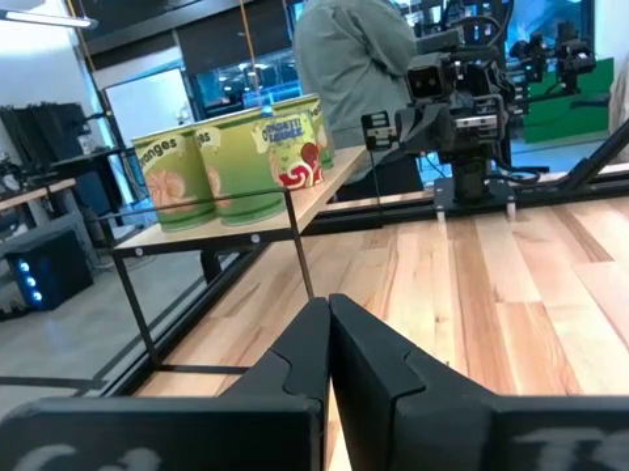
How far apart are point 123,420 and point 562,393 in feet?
1.21

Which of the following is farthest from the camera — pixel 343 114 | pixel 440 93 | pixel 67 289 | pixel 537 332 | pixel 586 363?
pixel 67 289

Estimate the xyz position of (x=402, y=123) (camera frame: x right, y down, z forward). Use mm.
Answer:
(115, -147, 568)

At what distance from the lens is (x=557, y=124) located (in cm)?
353.3

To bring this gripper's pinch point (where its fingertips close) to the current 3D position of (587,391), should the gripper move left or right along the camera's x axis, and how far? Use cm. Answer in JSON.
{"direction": "right", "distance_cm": 19.8}

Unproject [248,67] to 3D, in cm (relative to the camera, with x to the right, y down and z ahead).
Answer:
(-64.0, -161.2, 403.5)

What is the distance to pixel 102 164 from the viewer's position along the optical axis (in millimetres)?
3959

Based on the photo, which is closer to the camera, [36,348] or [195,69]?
[36,348]

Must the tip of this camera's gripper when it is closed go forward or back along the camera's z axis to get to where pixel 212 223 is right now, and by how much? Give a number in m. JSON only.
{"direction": "forward", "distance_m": 0.307}

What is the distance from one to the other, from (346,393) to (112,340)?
262.7 cm

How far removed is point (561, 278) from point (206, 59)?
4228 millimetres

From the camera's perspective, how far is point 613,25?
139.10 inches

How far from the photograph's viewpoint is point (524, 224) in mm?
641

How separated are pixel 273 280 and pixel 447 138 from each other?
31.1 centimetres

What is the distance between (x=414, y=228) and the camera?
715 mm

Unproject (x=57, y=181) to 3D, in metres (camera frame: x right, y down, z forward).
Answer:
(-2.136, -0.452, 3.365)

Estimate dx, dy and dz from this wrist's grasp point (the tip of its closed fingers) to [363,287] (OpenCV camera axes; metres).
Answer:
(0.059, 0.046, 0.442)

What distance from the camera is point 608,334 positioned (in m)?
0.38

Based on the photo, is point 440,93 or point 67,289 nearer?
point 440,93

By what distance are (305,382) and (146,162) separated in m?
0.39

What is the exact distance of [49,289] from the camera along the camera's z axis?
2.92 m

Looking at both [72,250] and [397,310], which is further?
[72,250]

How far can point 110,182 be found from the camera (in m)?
4.00

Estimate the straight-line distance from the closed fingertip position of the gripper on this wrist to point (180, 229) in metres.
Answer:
0.34

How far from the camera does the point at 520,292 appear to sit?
0.47 meters

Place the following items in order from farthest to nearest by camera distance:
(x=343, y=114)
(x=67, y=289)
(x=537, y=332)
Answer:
(x=67, y=289)
(x=343, y=114)
(x=537, y=332)

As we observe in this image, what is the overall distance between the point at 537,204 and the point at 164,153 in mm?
581
